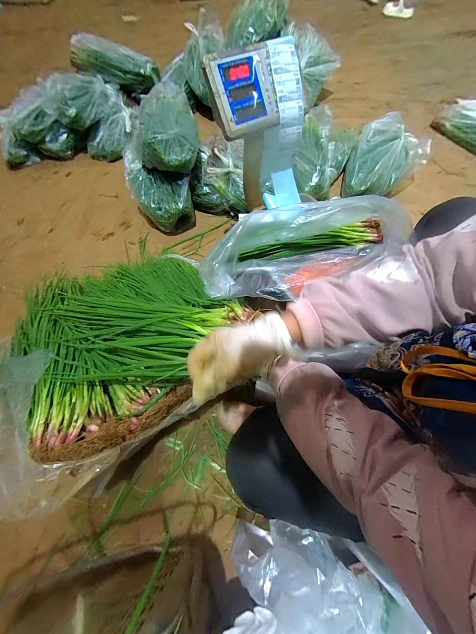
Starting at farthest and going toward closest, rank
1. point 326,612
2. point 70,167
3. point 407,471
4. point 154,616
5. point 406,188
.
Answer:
point 70,167
point 406,188
point 326,612
point 154,616
point 407,471

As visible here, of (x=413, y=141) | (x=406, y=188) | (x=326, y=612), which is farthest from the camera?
(x=406, y=188)

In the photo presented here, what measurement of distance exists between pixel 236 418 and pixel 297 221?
0.54 m

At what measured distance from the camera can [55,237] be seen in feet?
3.40

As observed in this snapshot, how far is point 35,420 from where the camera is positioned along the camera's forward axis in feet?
1.42

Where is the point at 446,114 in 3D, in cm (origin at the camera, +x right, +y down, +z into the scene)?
(107.5, -104.3, 116.5)

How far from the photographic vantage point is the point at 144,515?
0.59 meters

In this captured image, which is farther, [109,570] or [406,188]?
[406,188]

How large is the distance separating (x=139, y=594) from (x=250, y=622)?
0.20 meters

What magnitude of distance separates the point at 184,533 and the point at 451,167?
1858mm

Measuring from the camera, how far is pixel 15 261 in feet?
3.24

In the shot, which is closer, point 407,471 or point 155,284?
point 407,471

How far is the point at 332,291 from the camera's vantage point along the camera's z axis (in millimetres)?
262

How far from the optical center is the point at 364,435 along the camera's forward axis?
248 millimetres

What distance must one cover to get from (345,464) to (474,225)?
27.3 cm

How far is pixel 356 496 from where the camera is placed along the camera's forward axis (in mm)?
222

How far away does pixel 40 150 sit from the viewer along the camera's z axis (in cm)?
118.4

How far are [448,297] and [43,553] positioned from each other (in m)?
0.98

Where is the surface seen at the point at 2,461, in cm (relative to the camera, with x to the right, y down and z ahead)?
(-46.2, 28.3, 44.4)

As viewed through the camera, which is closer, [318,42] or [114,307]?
[114,307]

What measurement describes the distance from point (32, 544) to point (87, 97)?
1.75 meters

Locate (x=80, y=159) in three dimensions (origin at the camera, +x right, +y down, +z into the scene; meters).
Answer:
(-0.839, -0.839, 1.204)

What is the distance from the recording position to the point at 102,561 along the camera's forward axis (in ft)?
1.79
